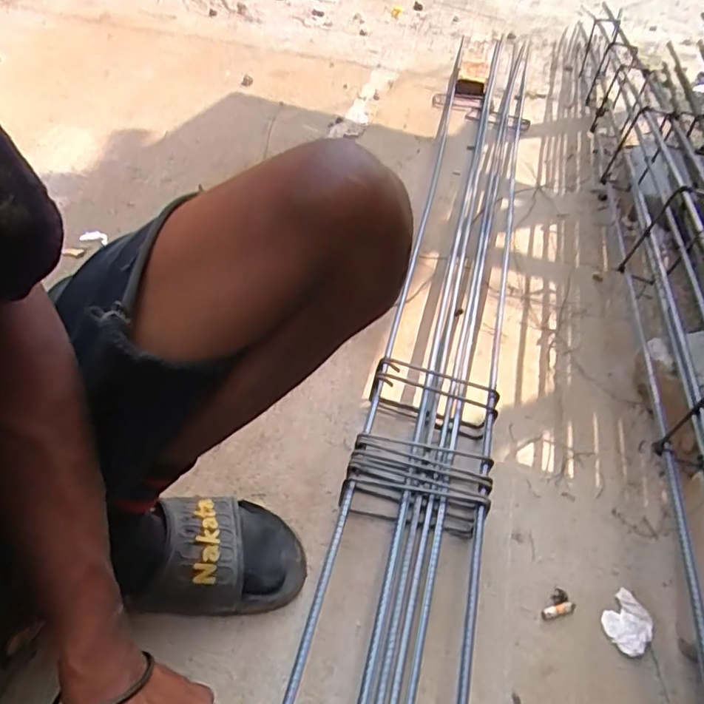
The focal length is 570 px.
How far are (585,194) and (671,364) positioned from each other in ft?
1.896

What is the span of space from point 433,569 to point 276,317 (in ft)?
1.232

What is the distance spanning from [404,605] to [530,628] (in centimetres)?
12.7

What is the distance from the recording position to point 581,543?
616mm

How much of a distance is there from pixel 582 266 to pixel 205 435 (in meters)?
0.786

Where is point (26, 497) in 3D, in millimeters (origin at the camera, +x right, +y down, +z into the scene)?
(-183, 82, 318)

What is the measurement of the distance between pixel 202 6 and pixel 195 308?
203.8cm

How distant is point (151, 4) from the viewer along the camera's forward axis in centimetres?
203.4

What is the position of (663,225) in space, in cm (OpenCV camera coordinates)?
(58.6, -23.7, 106.6)

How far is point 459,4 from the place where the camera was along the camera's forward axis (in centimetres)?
215.1

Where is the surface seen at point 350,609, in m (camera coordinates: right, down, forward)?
(-0.001, 0.248, 0.544)

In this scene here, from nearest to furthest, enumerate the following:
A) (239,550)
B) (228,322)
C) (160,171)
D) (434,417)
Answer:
(228,322) < (239,550) < (434,417) < (160,171)

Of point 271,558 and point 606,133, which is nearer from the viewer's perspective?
point 271,558

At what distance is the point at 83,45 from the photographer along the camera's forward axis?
4.994 feet

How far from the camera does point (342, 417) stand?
0.711m

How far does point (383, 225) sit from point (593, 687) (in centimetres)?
47.4

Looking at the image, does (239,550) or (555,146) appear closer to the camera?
(239,550)

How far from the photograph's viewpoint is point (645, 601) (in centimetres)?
58.4

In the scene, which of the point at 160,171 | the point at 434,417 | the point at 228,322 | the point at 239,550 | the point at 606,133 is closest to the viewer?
the point at 228,322

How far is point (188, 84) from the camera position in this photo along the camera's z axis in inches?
57.55

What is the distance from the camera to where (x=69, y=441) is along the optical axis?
1.056 ft

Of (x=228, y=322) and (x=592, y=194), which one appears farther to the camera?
(x=592, y=194)

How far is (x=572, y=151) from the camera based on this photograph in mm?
1357
